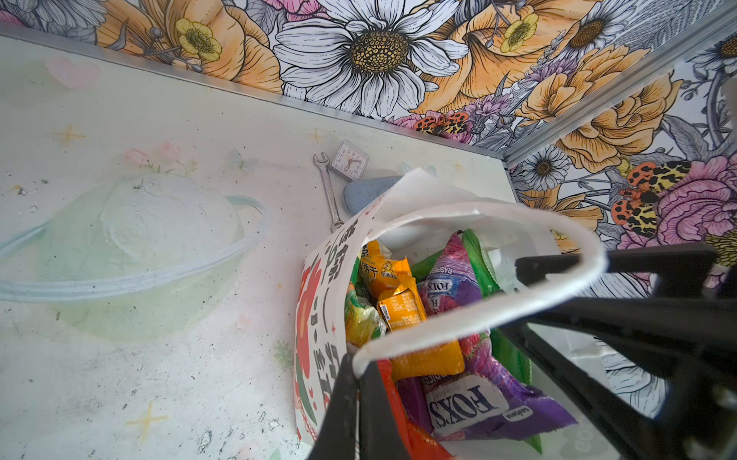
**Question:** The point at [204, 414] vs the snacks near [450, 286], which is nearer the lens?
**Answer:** In this photo, of the point at [204, 414] and the snacks near [450, 286], the one closer to the camera is the snacks near [450, 286].

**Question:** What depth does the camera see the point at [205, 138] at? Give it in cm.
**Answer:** The depth of the point at [205, 138] is 39.0 cm.

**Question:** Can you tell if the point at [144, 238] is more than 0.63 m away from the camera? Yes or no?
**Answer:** no

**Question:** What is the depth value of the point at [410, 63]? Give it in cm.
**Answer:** From the viewpoint of this photo, the point at [410, 63] is 48.6 cm away.

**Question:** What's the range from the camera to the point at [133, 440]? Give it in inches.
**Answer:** The point at [133, 440] is at a depth of 9.9 in.

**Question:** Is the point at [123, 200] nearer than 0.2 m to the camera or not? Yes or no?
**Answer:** no

